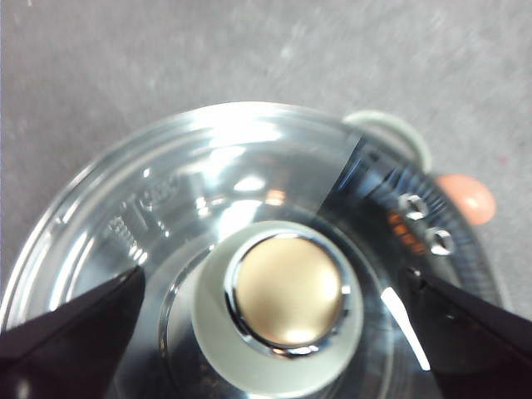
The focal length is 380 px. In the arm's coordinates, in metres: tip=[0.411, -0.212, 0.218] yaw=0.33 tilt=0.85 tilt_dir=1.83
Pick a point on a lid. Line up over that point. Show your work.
Lid: pixel (235, 199)
Going straight down, the gripper lands at: (270, 280)
Error right in the image ≈ -0.018 m
Error up in the image ≈ 0.084 m
Image right, in the arm's axes = (cos(yaw), sin(yaw)) = (cos(0.33), sin(0.33)) = (0.946, 0.324)
Image up, in the arm's axes = (-sin(yaw), cos(yaw)) = (-0.324, 0.946)
Move = error right · image right + error up · image up = -0.018 · (0.946, 0.324) + 0.084 · (-0.324, 0.946) = (-0.044, 0.074) m
Target = tip + move = (0.411, -0.212) + (-0.044, 0.074) = (0.367, -0.138) m
Length of the move = √((-0.044)² + 0.074²) = 0.086 m
Already lined up (within 0.02 m)? 0.086 ≥ 0.02, so no
